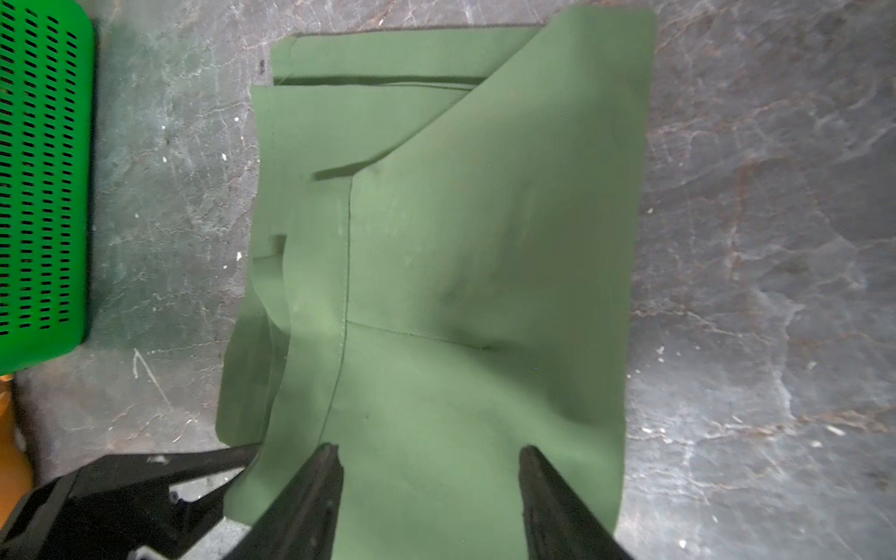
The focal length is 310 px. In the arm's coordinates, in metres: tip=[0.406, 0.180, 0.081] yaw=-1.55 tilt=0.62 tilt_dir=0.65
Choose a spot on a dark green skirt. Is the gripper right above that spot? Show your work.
Dark green skirt: pixel (460, 291)
Going straight down, the gripper lands at: (486, 391)
Error right in the image ≈ -0.008 m
Error up in the image ≈ 0.046 m
Image right, in the arm's axes = (cos(yaw), sin(yaw)) = (cos(-1.55), sin(-1.55)) = (0.021, -1.000)
Image up, in the arm's axes = (-sin(yaw), cos(yaw)) = (1.000, 0.021)
Move = error right * image right + error up * image up = -0.008 * (0.021, -1.000) + 0.046 * (1.000, 0.021) = (0.046, 0.009) m
Target = tip + move = (0.406, 0.180) + (0.046, 0.009) = (0.452, 0.189) m
Length of the move = sqrt(0.046^2 + 0.009^2) = 0.047 m
Lined up (within 0.02 m)? 0.047 >= 0.02, so no
